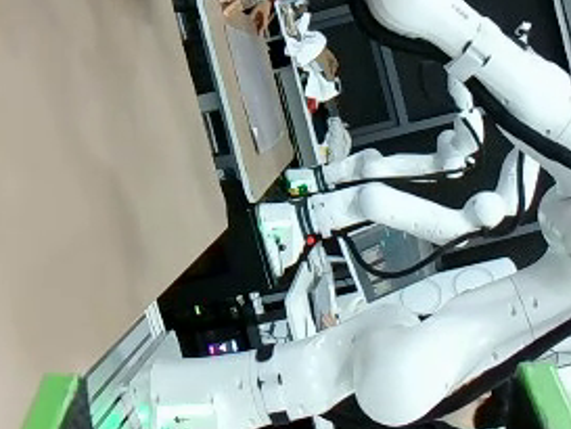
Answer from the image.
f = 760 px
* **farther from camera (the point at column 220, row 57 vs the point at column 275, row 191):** the point at column 275, row 191
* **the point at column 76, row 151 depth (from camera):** 66.9 cm
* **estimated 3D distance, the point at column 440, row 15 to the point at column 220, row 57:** 141.2 cm
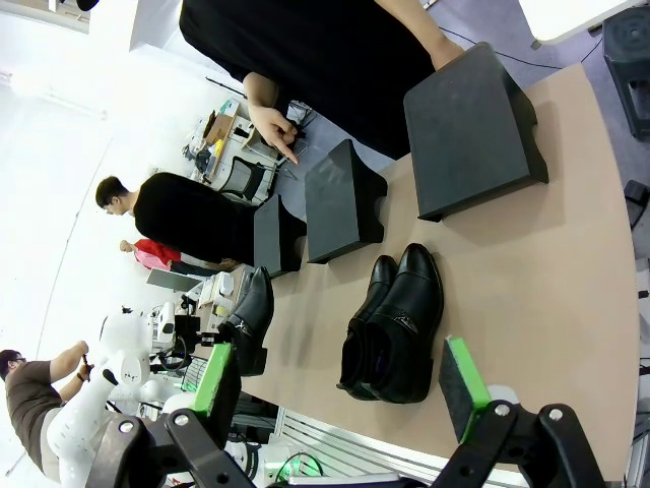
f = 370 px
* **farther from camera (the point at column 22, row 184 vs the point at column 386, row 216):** the point at column 22, row 184
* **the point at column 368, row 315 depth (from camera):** 60.8 cm
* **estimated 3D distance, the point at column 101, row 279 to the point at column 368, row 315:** 466.4 cm
